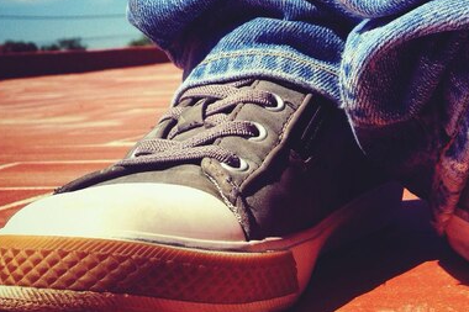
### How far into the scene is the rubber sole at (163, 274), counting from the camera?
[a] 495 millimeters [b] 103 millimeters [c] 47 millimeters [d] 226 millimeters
[d] 226 millimeters

